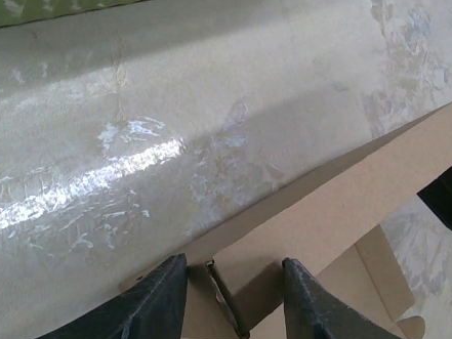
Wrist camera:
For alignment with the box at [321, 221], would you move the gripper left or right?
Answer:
right
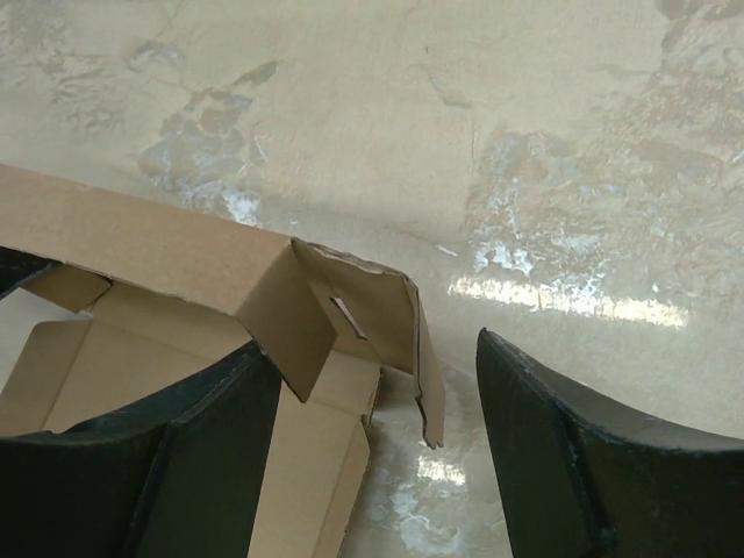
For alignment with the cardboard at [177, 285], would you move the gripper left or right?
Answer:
left
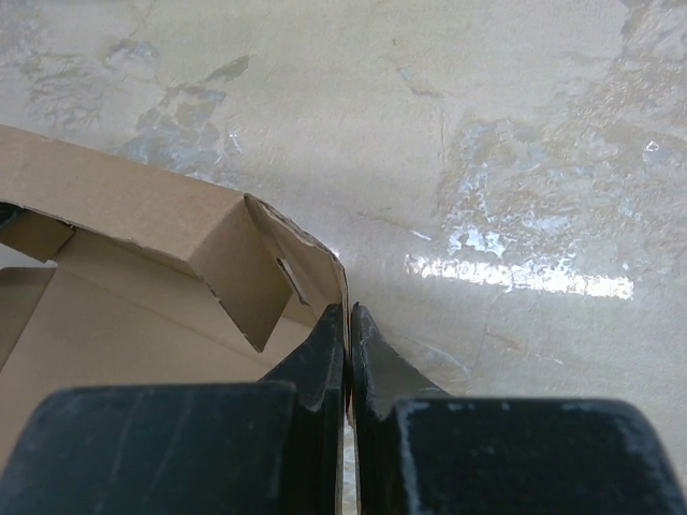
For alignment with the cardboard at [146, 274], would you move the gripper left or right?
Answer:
left
